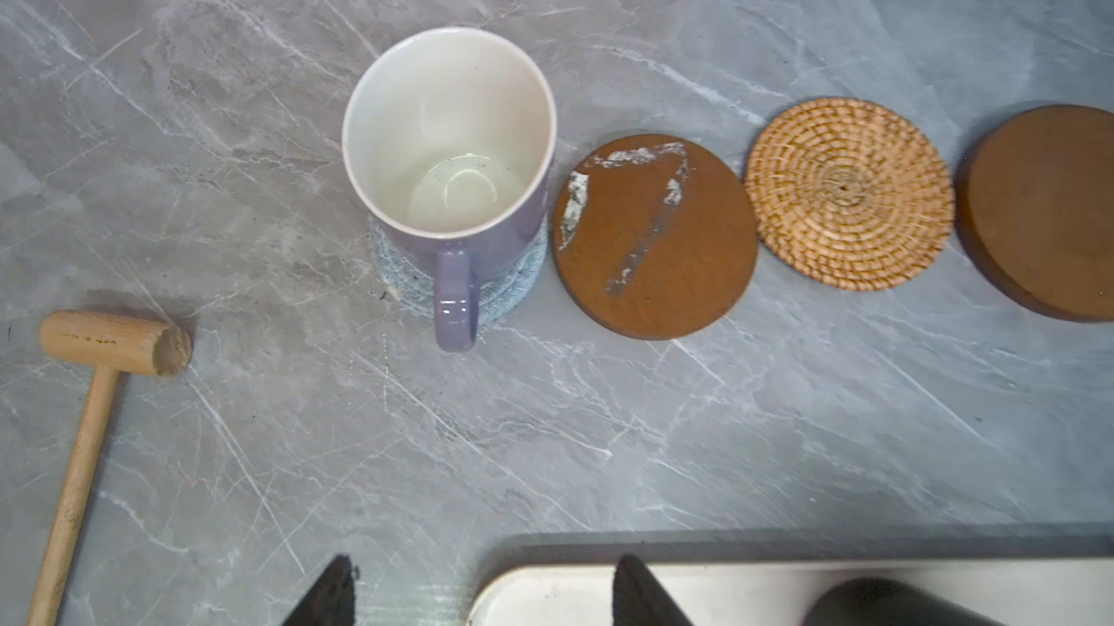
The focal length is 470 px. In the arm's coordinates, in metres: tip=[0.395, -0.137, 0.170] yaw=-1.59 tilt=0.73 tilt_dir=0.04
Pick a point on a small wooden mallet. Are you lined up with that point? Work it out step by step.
Small wooden mallet: at (116, 343)
Where the gripper would land, going straight down: (505, 501)
Error right in the picture ≈ -0.205 m
Error up in the picture ≈ 0.076 m
Picture right, in the arm's axes = (cos(yaw), sin(yaw)) = (cos(-1.59), sin(-1.59)) = (-0.019, -1.000)
Picture up, in the arm's axes = (-sin(yaw), cos(yaw)) = (1.000, -0.019)
Move = error right × picture right + error up × picture up = -0.205 × (-0.019, -1.000) + 0.076 × (1.000, -0.019) = (0.080, 0.204) m
New position = tip + move = (0.395, -0.137) + (0.080, 0.204) = (0.475, 0.067) m
Distance to move = √(0.080² + 0.204²) = 0.219 m
Lined up (within 0.02 m)? 0.219 ≥ 0.02, so no
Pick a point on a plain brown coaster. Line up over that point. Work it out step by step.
Plain brown coaster: at (653, 217)
Where the gripper would land, going straight down: (505, 501)
Error right in the picture ≈ 0.083 m
Error up in the picture ≈ 0.140 m
Picture right, in the arm's axes = (cos(yaw), sin(yaw)) = (cos(-1.59), sin(-1.59)) = (-0.019, -1.000)
Picture up, in the arm's axes = (-sin(yaw), cos(yaw)) = (1.000, -0.019)
Move = error right × picture right + error up × picture up = 0.083 × (-0.019, -1.000) + 0.140 × (1.000, -0.019) = (0.138, -0.086) m
New position = tip + move = (0.395, -0.137) + (0.138, -0.086) = (0.533, -0.223) m
Distance to move = √(0.138² + (-0.086)²) = 0.163 m
Already lined up (within 0.02 m)? 0.163 ≥ 0.02, so no
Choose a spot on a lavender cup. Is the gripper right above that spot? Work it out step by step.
Lavender cup: at (448, 118)
Where the gripper would land, going straight down: (505, 501)
Error right in the picture ≈ -0.025 m
Error up in the picture ≈ 0.177 m
Picture right, in the arm's axes = (cos(yaw), sin(yaw)) = (cos(-1.59), sin(-1.59)) = (-0.019, -1.000)
Picture up, in the arm's axes = (-sin(yaw), cos(yaw)) = (1.000, -0.019)
Move = error right × picture right + error up × picture up = -0.025 × (-0.019, -1.000) + 0.177 × (1.000, -0.019) = (0.177, 0.022) m
New position = tip + move = (0.395, -0.137) + (0.177, 0.022) = (0.572, -0.115) m
Distance to move = √(0.177² + 0.022²) = 0.178 m
Lined up (within 0.02 m)? 0.178 ≥ 0.02, so no
